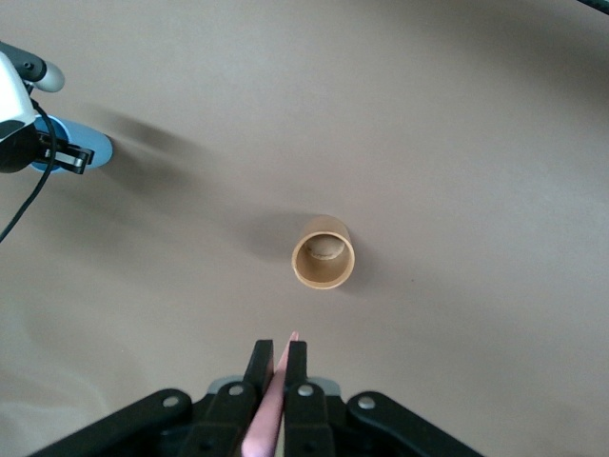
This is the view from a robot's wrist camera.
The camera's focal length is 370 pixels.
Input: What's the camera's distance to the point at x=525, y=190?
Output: around 0.572 m
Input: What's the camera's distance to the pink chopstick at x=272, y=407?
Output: around 0.116 m
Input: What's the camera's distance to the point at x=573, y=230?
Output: around 0.580 m
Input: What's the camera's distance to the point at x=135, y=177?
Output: around 0.606 m
